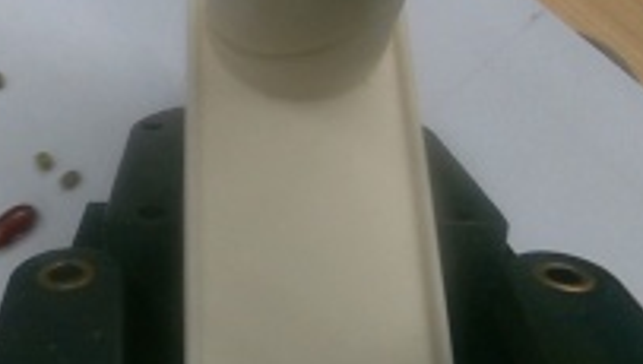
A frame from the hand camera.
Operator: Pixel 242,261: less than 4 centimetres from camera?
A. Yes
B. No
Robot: B. No
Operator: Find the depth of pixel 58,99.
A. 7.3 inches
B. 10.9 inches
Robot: A. 7.3 inches
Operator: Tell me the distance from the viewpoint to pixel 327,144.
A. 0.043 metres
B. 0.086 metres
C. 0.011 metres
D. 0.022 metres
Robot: B. 0.086 metres
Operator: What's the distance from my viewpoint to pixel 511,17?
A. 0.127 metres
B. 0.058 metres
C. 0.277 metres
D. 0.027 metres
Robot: C. 0.277 metres
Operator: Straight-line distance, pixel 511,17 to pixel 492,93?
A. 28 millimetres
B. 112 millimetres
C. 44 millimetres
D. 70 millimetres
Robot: C. 44 millimetres
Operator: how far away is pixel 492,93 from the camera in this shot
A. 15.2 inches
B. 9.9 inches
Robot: B. 9.9 inches
